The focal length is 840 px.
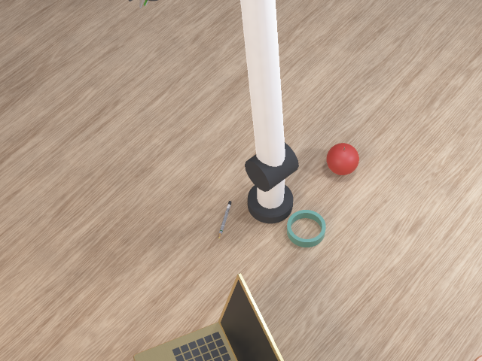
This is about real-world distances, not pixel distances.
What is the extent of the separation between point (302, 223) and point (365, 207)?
167 millimetres

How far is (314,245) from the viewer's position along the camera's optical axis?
2016 mm

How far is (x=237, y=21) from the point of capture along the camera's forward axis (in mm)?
2477

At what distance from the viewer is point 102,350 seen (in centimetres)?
186.2

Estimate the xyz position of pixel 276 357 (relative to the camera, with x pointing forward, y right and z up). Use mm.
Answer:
(1651, 69, -351)

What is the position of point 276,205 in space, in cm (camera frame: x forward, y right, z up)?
(203.5, 8.5, -6.1)

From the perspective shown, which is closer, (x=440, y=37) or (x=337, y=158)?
(x=337, y=158)

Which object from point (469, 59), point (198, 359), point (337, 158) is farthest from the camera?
point (469, 59)

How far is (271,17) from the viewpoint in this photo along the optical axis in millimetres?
1600

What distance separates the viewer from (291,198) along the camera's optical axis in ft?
6.752

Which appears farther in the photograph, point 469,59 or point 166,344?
point 469,59

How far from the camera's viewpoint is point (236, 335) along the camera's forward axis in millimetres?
1806

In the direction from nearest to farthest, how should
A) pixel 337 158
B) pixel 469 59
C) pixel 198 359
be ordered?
pixel 198 359
pixel 337 158
pixel 469 59

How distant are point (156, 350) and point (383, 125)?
86.9cm

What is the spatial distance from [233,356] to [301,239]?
33.7 centimetres

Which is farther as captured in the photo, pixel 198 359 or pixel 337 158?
pixel 337 158

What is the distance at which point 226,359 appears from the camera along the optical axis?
183.4 cm

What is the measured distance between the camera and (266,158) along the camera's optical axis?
6.194ft

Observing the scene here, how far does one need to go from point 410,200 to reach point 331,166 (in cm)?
21.3

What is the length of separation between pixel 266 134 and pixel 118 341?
22.52 inches

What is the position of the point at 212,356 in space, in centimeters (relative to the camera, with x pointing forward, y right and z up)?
(184.0, -6.4, -38.7)

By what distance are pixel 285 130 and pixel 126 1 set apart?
2.259 feet

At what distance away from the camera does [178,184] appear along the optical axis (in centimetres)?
212.8
